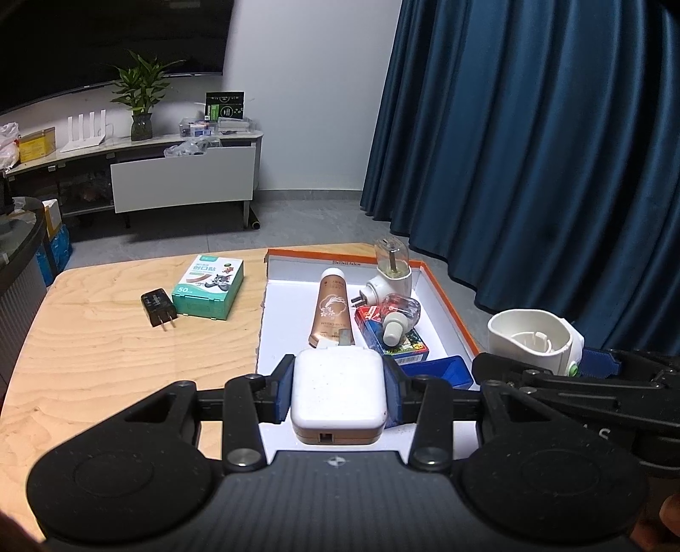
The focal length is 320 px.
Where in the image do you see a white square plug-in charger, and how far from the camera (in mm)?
[338, 391], 122 mm

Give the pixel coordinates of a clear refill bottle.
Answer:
[399,316]

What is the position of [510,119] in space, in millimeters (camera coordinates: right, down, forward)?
(659, -662, 948)

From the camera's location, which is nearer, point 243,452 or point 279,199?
point 243,452

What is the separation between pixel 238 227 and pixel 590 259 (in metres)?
1.483

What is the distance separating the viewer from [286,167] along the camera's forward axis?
1.745m

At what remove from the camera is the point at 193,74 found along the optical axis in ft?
3.823

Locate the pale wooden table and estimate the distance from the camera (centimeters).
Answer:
[106,339], 30.4 centimeters

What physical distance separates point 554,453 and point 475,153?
1393 mm

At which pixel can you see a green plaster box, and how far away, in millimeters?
(208,286), 373 millimeters

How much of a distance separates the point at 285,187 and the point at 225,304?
1.602 meters

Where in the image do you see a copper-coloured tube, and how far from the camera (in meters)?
[333,308], 0.386 meters

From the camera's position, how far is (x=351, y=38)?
134.8 centimetres

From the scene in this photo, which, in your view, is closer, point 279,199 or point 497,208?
point 497,208

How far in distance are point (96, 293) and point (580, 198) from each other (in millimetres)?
1264

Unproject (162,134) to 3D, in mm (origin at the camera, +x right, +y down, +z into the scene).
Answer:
(-915, -827, 1332)

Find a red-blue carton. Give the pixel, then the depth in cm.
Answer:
[373, 329], 36.7 cm

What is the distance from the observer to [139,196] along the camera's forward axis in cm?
105.7

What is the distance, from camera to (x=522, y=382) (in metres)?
0.123

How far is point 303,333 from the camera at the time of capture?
0.373 meters

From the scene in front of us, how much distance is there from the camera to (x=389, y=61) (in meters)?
1.494

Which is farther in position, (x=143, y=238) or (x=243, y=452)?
(x=143, y=238)

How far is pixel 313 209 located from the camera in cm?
180.7
